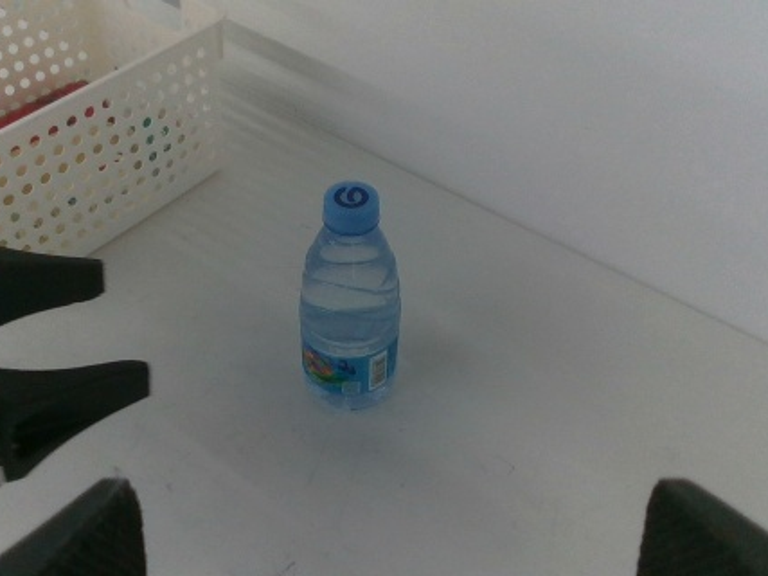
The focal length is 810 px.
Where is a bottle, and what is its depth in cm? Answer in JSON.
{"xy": [353, 306], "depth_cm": 47.9}
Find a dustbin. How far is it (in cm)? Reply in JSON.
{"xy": [80, 126], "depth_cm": 57.1}
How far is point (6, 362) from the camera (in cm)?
59.2
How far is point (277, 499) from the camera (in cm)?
52.4
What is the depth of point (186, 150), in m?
0.68
